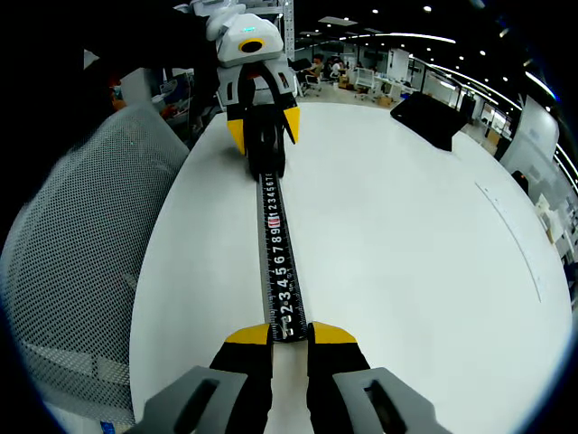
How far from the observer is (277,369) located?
0.105m

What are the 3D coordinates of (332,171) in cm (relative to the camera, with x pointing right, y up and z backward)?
(5.7, 7.8, -24.7)

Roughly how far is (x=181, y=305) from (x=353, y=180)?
0.780ft

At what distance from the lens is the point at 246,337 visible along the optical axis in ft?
0.269

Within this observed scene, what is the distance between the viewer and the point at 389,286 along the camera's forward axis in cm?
14.2

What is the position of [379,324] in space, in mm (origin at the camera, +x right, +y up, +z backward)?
(68, -73, -123)

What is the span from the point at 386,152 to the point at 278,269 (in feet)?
0.950

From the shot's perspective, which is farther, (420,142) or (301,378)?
(420,142)

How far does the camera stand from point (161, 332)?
0.380 ft

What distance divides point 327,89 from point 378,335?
159.40 inches

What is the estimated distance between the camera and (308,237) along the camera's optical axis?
0.177 m

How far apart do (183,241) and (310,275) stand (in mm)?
132

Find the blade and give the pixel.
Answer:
(277, 258)

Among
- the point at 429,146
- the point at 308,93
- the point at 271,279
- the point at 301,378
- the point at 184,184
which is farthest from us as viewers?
the point at 308,93

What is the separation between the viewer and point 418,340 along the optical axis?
109 mm

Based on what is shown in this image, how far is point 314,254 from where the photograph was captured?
0.542ft

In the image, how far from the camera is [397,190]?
0.733 feet

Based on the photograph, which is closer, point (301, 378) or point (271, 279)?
point (301, 378)
